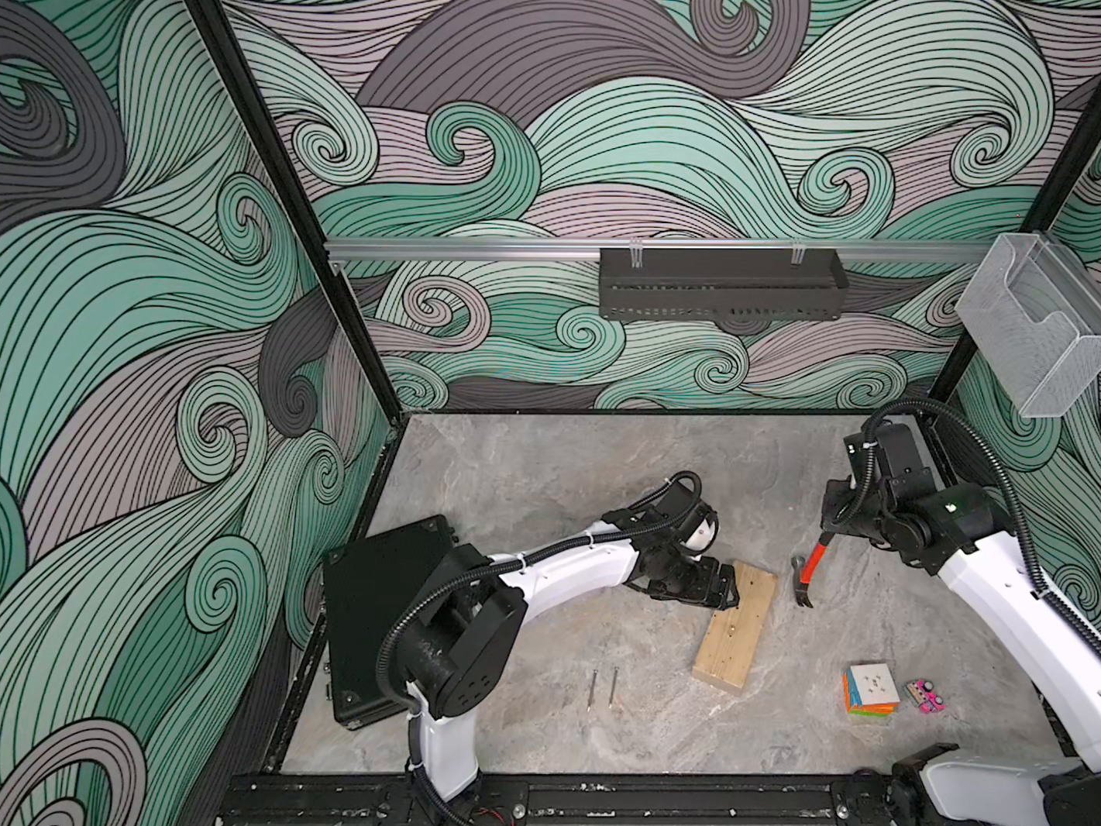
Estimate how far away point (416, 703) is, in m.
0.54
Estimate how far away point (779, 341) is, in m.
1.15
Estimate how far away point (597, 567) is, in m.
0.59
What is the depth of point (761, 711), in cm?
83.9
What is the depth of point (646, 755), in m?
0.80
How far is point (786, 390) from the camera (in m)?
1.24
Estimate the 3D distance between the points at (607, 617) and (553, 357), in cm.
54.6
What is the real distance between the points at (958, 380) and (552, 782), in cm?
106.8
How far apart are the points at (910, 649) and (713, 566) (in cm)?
38.0
